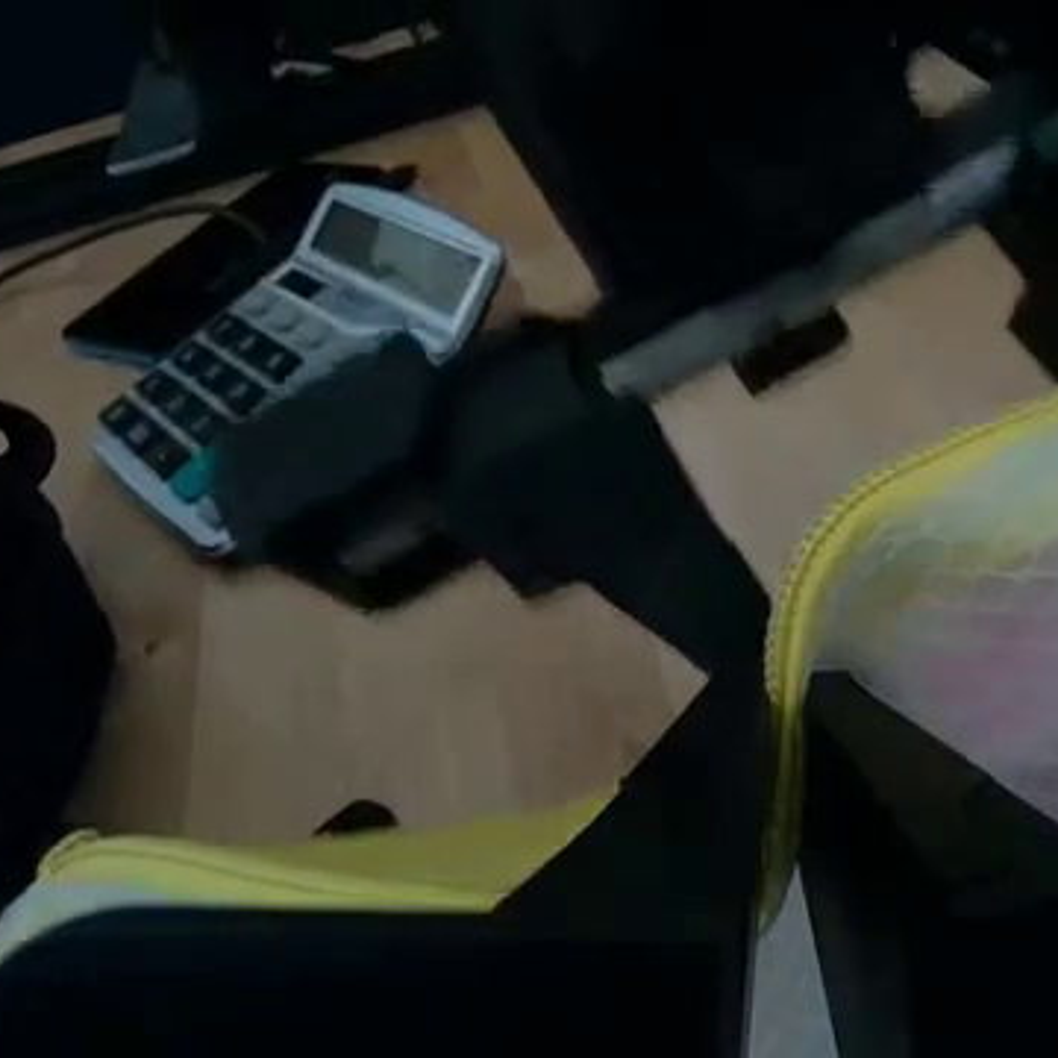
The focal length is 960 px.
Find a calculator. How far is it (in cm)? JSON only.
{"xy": [389, 268], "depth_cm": 35.8}
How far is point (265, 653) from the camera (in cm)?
28.3
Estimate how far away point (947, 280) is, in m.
0.352
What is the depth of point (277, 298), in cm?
37.5
